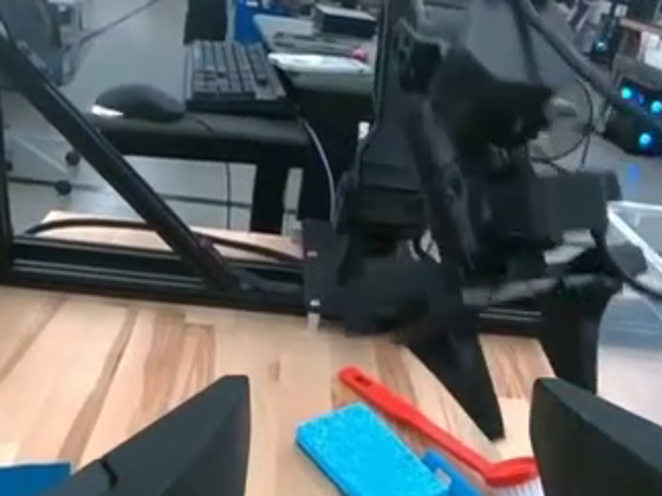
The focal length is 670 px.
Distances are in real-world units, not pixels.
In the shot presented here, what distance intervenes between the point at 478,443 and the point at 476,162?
0.843 feet

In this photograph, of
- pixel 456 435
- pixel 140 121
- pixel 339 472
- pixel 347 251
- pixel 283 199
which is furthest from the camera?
pixel 283 199

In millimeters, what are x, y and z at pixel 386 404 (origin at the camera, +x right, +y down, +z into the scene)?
(46, 130, 543)

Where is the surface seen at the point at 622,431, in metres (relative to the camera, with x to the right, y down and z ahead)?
(0.036, 0.023, 0.082)

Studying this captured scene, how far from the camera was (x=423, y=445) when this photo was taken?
0.515 meters

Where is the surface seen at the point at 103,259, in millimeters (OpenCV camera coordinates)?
(-234, 12, 683)

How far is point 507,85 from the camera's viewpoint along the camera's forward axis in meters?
0.345

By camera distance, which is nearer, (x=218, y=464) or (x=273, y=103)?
(x=218, y=464)

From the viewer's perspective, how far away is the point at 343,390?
0.567 m

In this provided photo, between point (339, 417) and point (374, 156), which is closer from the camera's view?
point (339, 417)

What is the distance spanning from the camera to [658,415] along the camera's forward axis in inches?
20.61

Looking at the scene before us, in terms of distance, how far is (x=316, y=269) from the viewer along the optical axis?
0.687 metres

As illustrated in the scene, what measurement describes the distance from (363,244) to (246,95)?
1.547 ft

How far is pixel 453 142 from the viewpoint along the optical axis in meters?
0.378

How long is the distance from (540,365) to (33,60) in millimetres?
532

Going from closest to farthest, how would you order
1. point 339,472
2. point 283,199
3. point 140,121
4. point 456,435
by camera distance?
1. point 339,472
2. point 456,435
3. point 140,121
4. point 283,199

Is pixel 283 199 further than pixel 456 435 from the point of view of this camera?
Yes

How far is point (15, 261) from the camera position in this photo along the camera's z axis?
0.667 metres

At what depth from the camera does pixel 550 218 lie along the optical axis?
0.352m

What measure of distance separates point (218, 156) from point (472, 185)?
0.679m

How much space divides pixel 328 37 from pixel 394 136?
30.73 inches

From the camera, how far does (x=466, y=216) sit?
37.5cm

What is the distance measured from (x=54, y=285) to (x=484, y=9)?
48.0 cm
